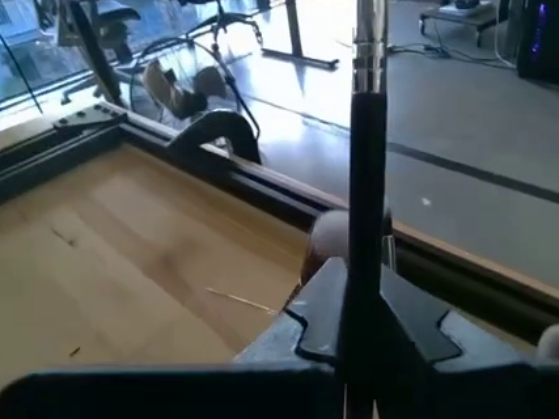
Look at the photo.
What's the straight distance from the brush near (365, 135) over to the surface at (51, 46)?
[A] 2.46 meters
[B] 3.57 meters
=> [B] 3.57 meters
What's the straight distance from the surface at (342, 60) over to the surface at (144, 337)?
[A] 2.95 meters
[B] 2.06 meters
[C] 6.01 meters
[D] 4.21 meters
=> [A] 2.95 meters
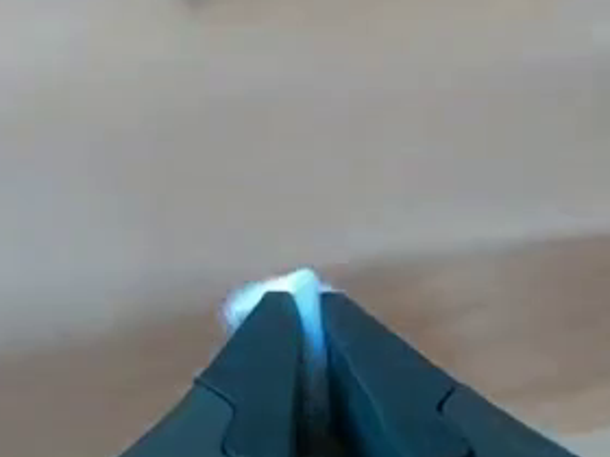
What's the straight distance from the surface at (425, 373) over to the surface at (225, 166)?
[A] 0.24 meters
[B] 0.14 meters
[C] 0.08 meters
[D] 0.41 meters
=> [C] 0.08 meters
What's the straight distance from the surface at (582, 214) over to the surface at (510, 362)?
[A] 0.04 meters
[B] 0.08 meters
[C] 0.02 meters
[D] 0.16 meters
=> [A] 0.04 meters
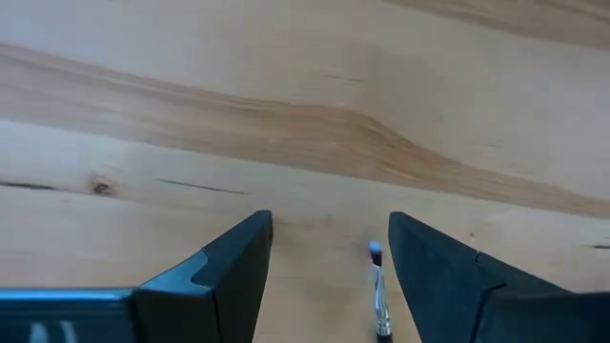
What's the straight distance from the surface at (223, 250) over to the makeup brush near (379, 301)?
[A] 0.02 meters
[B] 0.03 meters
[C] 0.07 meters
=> [C] 0.07 meters
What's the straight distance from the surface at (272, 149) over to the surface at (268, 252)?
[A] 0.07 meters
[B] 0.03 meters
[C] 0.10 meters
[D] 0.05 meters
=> [B] 0.03 meters
